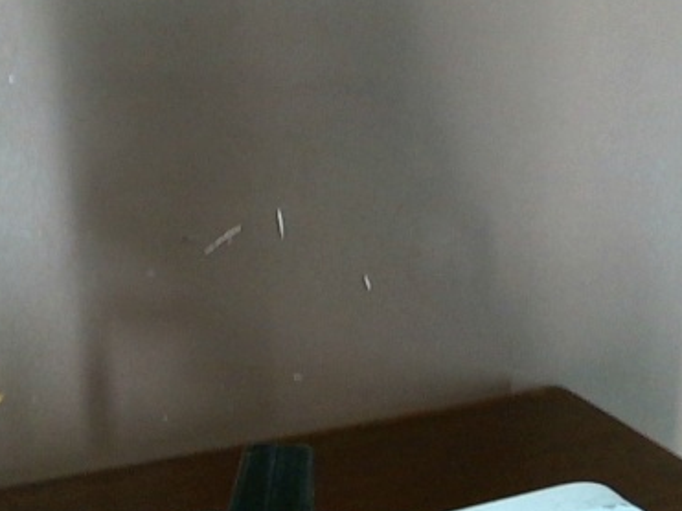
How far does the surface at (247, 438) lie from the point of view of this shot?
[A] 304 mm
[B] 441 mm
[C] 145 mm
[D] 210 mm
[A] 304 mm
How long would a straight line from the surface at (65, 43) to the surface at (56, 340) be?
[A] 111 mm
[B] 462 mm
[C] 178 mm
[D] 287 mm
[A] 111 mm
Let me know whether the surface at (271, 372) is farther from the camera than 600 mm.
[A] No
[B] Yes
[A] No
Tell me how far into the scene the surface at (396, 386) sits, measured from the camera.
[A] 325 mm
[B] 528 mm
[A] 325 mm
